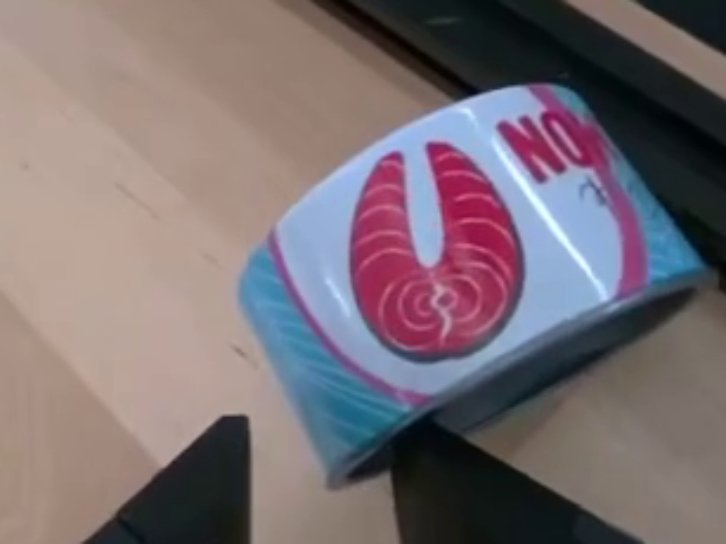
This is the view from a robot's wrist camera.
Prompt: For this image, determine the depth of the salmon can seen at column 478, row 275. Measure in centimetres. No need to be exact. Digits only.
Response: 9

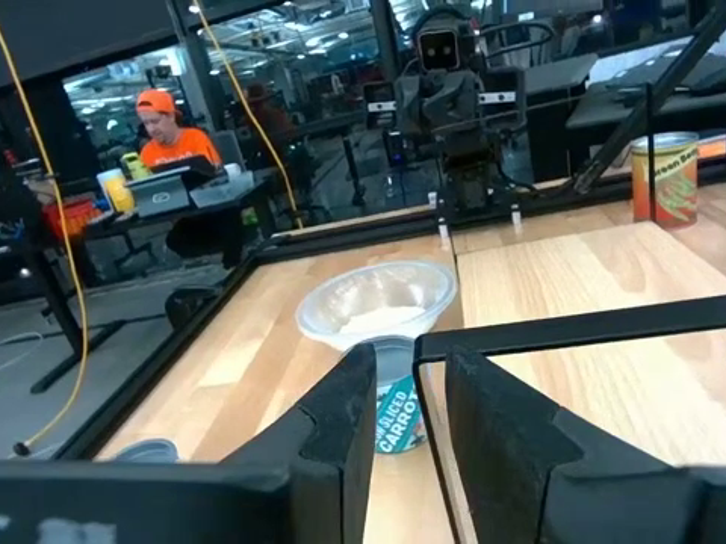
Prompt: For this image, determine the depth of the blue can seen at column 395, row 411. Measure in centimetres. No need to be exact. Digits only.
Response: 37

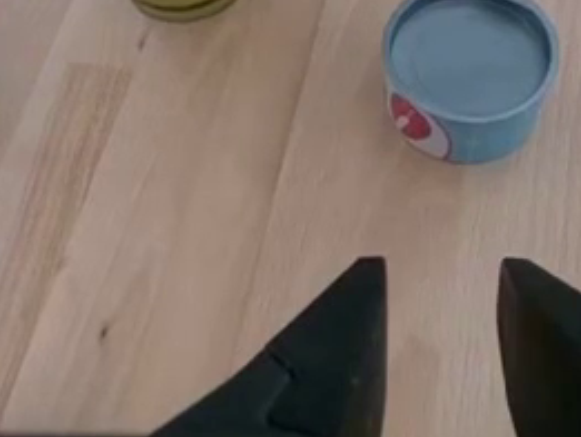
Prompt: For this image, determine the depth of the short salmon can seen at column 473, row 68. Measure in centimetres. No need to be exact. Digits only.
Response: 26

